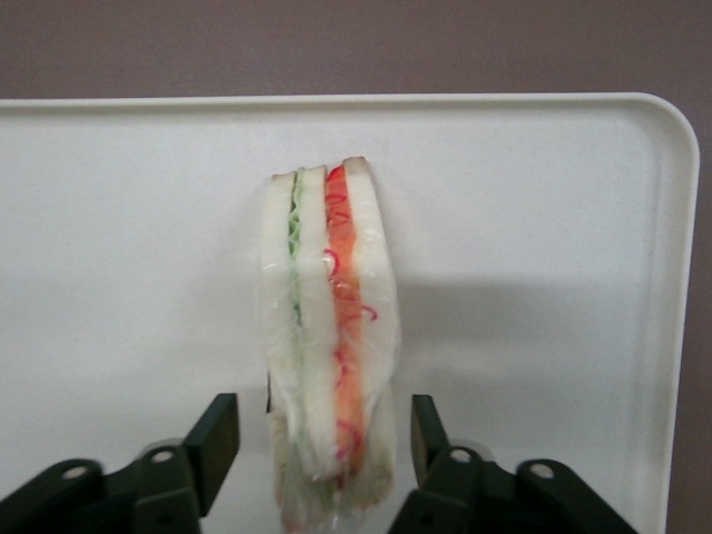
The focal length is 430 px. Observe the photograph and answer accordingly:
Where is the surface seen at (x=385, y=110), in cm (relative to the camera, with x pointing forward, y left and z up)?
(20.6, -1.3, 7.8)

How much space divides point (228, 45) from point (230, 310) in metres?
0.128

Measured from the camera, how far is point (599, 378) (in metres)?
0.223

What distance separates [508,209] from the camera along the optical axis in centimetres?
21.2

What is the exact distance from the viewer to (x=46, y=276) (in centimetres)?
21.4

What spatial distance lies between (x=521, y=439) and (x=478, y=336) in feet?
0.202

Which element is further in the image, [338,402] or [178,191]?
[178,191]

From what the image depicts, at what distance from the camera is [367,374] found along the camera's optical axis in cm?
14.9

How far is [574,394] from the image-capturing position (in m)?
0.224

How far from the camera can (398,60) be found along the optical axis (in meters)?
0.203

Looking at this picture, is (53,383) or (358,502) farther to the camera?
(53,383)

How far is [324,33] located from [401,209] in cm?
9.0

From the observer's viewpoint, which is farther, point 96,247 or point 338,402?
point 96,247

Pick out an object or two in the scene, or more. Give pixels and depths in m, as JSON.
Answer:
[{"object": "tray", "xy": [534, 224], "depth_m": 0.213}, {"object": "sandwich", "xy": [327, 333], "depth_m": 0.151}]

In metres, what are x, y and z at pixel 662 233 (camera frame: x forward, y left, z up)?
(0.212, -0.150, 0.020)

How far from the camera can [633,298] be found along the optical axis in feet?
0.713

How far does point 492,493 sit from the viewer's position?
0.103m

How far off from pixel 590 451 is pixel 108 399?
0.836 feet
